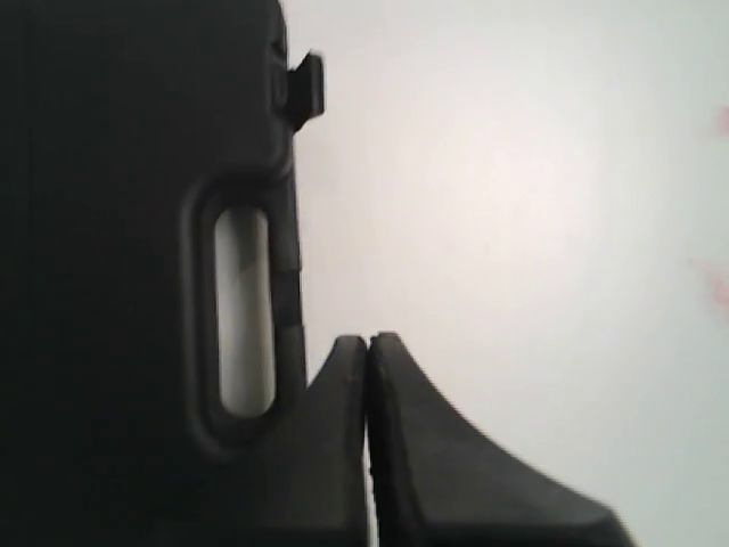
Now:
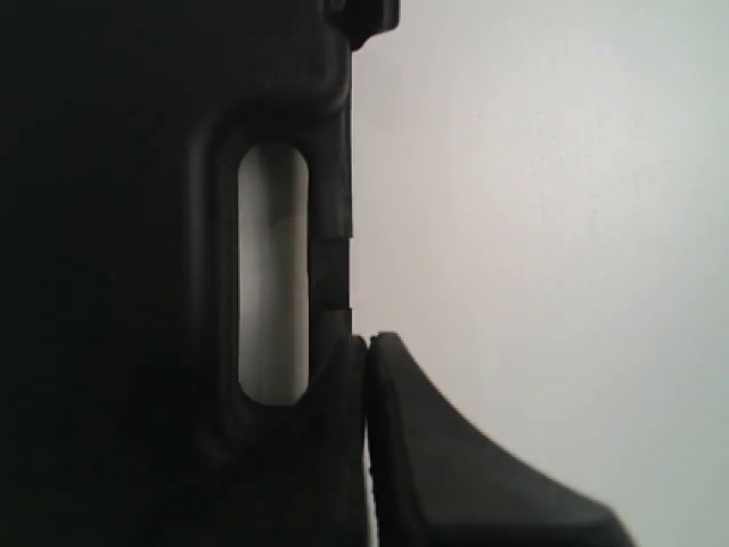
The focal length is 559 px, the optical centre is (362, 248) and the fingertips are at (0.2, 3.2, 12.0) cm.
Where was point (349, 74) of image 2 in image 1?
[291, 150]
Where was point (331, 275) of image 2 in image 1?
[289, 300]
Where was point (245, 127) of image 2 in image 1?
[219, 193]
